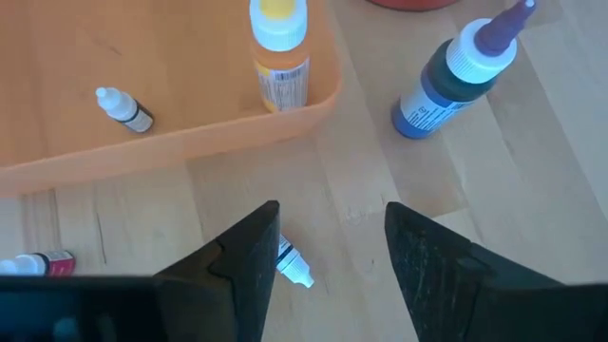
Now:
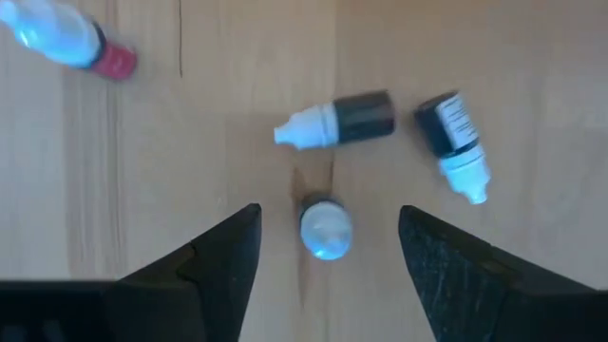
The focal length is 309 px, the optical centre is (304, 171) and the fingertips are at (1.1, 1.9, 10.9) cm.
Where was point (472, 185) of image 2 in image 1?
[299, 275]
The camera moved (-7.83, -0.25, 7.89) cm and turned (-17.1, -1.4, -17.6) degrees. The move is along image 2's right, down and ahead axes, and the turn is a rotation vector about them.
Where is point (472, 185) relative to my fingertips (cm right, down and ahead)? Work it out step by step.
Match in image 1: (299, 275)
Lens distortion: small
Without the rotation = (299, 275) rotated by (17.1, 1.4, 17.6) degrees = (291, 176)
Parallax in x = 291 - 472 = -181 px
Pixels from centre = 291 - 304 = -13 px
Depth = (focal length × move right - pixels from centre × move ahead) / parallax = (309 × (-7.83) - (-13) × 7.89) / (-181) = (-2419.47 - (-102.57)) / (-181) = -2316.9 / (-181) = 12.8 cm
Right of the camera = (x - centre x) × depth / focal length = (472 - 304) × 12.8 / 309 = 7.0 cm
Down from the camera = (y - centre y) × depth / focal length = (185 - 171) × 12.8 / 309 = 0.6 cm
From the fingertips = (right, down, depth) - fingertips = (7.0, 0.6, 12.8) - (1.1, 1.9, 10.9) = (5.9, -1.3, 1.9) cm
Between the fingers? no
